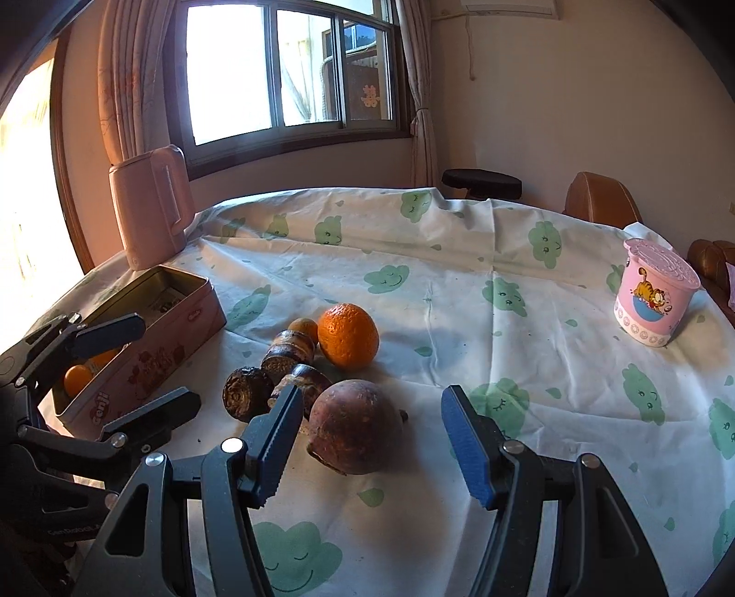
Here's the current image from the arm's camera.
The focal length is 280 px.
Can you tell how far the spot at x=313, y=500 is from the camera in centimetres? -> The camera is 12.3 cm from the spot at x=313, y=500.
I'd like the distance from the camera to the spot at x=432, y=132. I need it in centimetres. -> Close to 187.8 cm.
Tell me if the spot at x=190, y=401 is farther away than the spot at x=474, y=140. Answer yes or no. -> No.
